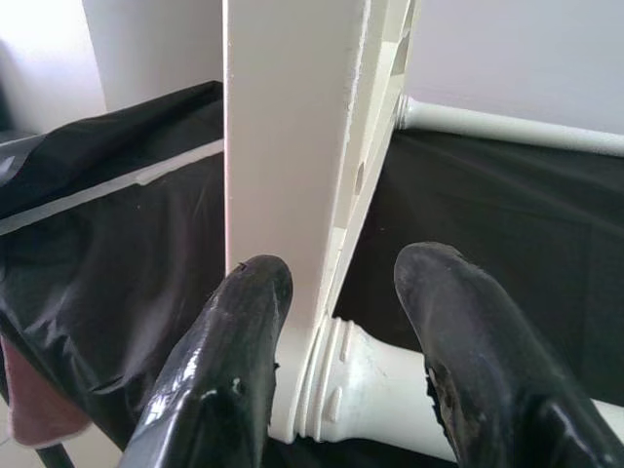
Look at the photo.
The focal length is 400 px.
is the camera less than 20 centimetres away from pixel (287, 215)
A. No
B. Yes
B
What is the distance between pixel (325, 236) and pixel (178, 226), measured point to point?
A. 22.0 centimetres
B. 34.9 centimetres
C. 13.9 centimetres
D. 8.8 centimetres
A
Depth of pixel (288, 48) from the viewer?
A. 10.4 centimetres
B. 6.1 centimetres
A
